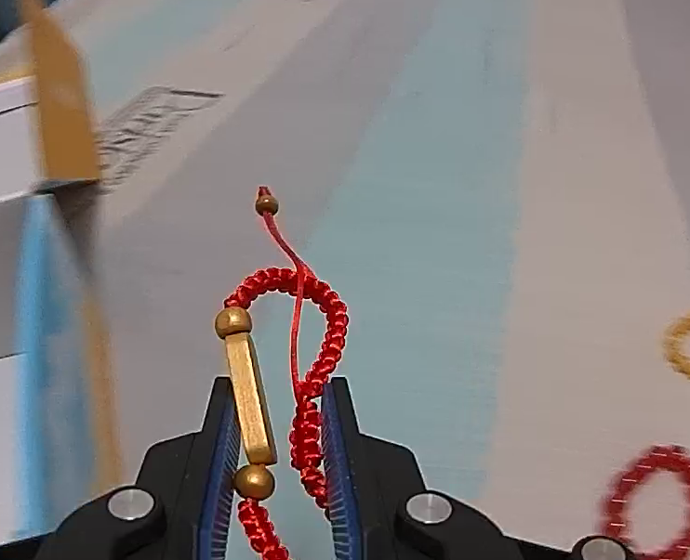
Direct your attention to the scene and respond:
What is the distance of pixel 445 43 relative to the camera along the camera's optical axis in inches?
26.63

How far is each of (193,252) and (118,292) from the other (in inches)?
2.50

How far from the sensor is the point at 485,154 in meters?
0.50

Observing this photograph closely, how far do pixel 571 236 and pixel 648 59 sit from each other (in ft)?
1.40

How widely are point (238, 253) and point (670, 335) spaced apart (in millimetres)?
309

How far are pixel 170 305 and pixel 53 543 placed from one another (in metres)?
0.32

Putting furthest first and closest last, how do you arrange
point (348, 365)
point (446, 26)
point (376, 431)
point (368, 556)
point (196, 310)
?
point (446, 26), point (196, 310), point (348, 365), point (376, 431), point (368, 556)

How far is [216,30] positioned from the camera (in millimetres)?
743

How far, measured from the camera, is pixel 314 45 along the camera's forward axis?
68.6cm

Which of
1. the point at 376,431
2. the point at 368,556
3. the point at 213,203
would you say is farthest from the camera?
the point at 213,203

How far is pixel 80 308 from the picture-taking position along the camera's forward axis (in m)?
0.30

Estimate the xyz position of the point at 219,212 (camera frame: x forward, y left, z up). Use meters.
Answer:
(0.442, 0.098, 0.054)

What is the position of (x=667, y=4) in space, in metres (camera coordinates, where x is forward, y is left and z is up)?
(0.773, -0.558, 0.452)

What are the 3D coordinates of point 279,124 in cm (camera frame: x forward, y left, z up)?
(54.3, 6.3, 15.2)

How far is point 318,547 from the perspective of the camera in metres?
0.26

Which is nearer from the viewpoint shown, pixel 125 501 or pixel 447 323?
pixel 125 501

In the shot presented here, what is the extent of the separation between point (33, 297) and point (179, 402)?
123mm

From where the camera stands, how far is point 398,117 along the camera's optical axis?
0.55m

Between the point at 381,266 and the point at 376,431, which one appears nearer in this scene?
the point at 376,431

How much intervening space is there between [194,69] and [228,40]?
0.312 feet

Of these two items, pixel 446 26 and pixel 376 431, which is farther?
pixel 446 26

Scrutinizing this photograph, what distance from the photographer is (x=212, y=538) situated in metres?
0.07

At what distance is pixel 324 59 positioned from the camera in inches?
25.58
